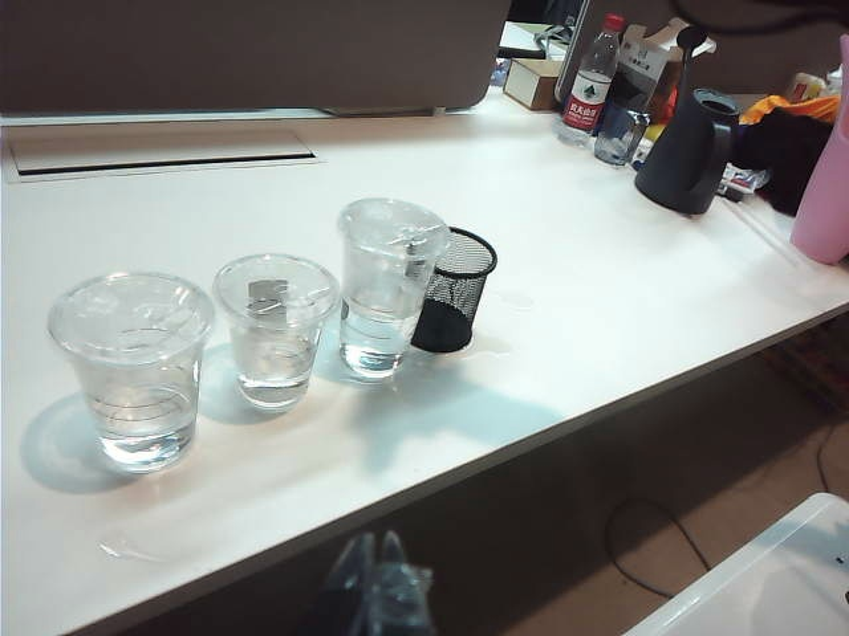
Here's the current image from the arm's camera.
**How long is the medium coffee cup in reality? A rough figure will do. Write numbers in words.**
Five inches.

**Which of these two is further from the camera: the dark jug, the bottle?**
The bottle.

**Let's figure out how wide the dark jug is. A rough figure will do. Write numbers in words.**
Five inches.

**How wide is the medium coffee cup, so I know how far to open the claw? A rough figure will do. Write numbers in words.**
Three inches.

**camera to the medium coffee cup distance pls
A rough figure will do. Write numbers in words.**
Fourteen inches.

